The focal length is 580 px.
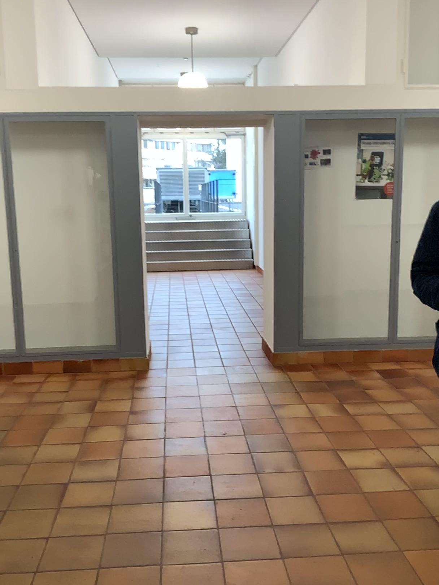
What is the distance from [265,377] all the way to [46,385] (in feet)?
5.79

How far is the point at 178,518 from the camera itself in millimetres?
2714

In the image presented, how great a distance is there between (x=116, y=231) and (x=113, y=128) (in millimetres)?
852

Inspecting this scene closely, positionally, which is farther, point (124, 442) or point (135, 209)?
point (135, 209)

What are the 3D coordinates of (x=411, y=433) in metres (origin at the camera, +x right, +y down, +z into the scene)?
(1.19, 0.88, 3.60)

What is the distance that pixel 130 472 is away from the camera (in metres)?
3.17

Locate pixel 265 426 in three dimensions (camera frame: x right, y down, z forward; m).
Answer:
(0.30, 0.87, 3.78)

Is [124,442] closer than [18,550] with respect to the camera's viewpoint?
No

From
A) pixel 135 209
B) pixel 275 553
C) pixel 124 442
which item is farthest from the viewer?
pixel 135 209

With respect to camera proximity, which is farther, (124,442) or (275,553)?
(124,442)

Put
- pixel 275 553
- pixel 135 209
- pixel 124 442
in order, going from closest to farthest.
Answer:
1. pixel 275 553
2. pixel 124 442
3. pixel 135 209

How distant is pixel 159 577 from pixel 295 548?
59 cm

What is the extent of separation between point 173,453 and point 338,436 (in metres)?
1.02

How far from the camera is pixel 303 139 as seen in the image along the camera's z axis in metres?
4.90

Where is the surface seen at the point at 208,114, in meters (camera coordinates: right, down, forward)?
(-0.09, -1.52, 4.87)

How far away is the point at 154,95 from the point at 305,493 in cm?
332

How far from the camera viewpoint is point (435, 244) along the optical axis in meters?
2.27

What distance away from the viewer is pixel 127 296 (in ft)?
16.3

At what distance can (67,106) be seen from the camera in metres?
4.59

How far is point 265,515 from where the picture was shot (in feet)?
8.97

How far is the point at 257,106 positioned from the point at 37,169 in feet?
6.30

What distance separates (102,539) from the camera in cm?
254

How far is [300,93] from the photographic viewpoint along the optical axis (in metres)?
4.86
